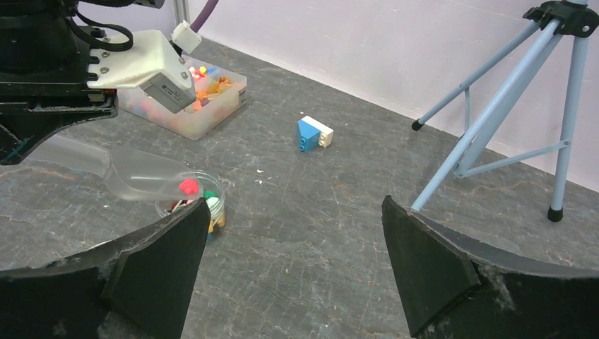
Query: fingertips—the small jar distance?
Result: roughly 35.0 centimetres
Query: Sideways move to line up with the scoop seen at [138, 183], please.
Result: Just about 24.0 centimetres left.
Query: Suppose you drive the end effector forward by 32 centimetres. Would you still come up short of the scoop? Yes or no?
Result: No
